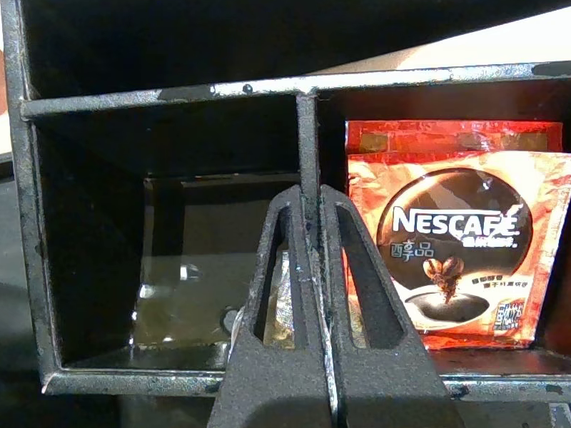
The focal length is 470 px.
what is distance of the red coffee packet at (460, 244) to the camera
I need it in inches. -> 5.5 in
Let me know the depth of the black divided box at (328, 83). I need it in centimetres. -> 11.9 cm
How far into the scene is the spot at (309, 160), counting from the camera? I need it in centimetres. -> 12.3 cm
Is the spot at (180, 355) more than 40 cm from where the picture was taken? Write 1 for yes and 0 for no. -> 0
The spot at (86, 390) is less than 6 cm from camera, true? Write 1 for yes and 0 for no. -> 0
